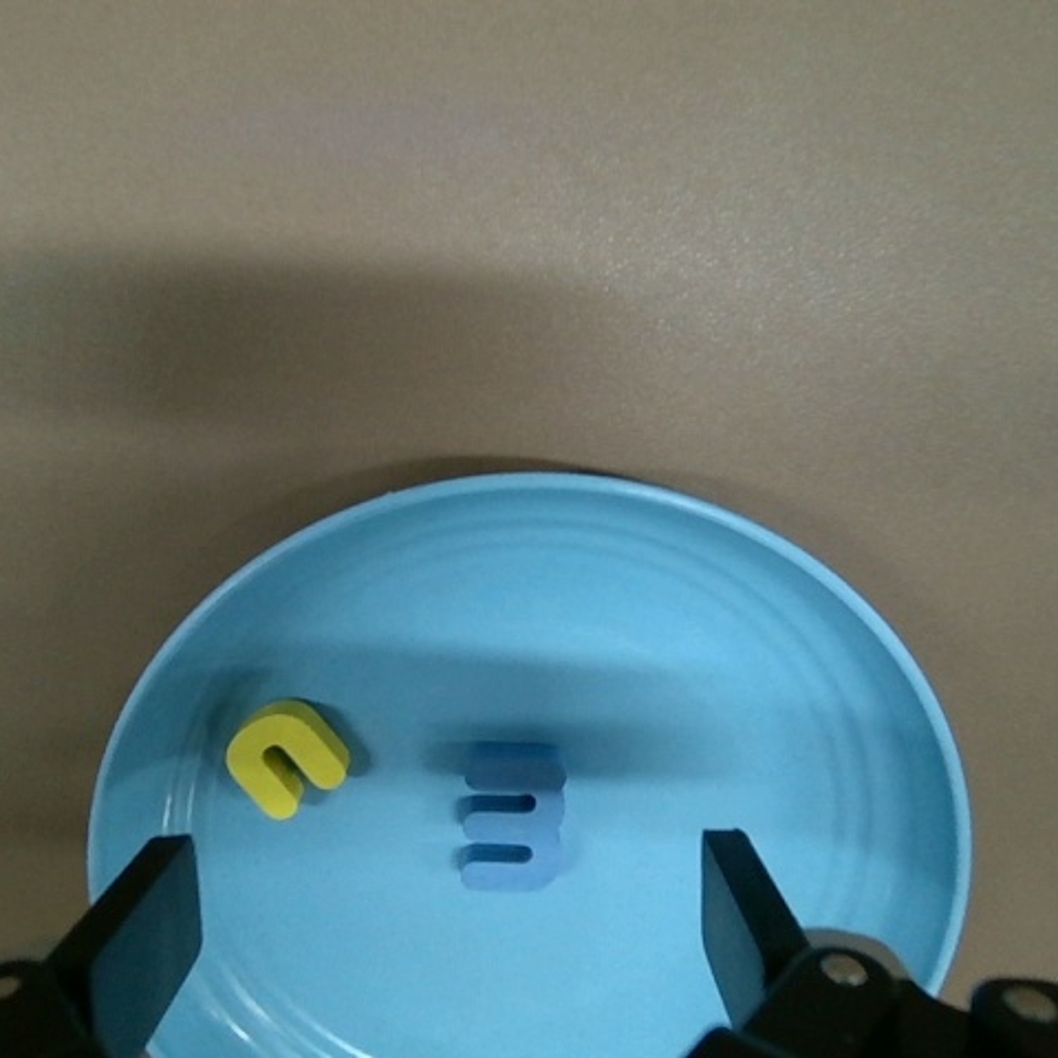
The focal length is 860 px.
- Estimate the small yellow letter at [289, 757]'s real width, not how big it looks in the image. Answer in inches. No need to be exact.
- 1 inch
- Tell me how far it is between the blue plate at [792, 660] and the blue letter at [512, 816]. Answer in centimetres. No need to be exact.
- 7 centimetres
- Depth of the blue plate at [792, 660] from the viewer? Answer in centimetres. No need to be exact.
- 19 centimetres
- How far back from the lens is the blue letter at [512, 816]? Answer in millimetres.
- 202 millimetres
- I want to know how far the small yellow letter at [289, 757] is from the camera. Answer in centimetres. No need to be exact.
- 20 centimetres
